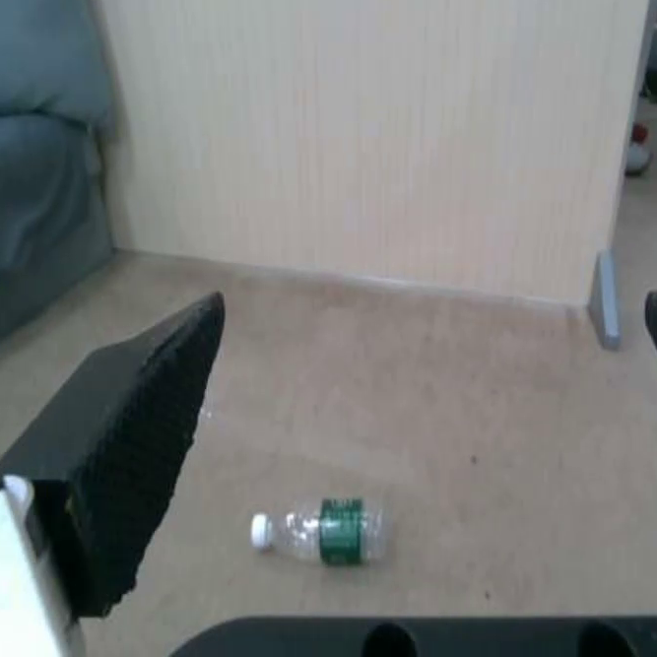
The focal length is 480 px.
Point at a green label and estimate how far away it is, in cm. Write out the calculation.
Position in the image: (340, 517)
Edges: (319, 531), (361, 531)
Apparent span = 361 - 319 = 42 px
Physical span ≈ 5.4 cm
Depth = focal length * physical span / apparent span = 480 * 5.4 / 42 = 61.7 cm
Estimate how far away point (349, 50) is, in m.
1.009
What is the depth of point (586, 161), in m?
1.003
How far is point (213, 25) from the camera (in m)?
1.044
